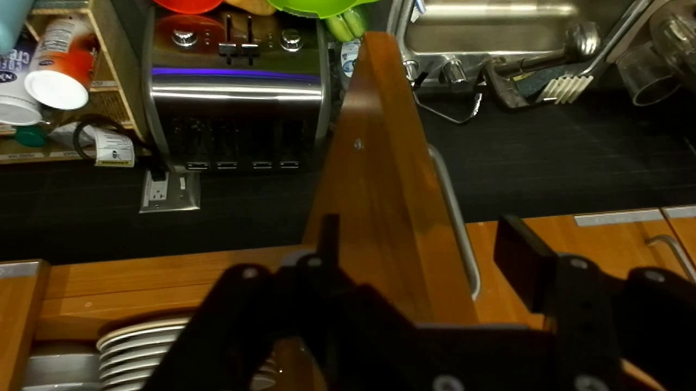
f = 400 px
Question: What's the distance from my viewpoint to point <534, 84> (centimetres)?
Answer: 100.4 cm

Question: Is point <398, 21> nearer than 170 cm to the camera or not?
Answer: yes

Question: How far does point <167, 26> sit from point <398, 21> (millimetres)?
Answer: 440 mm

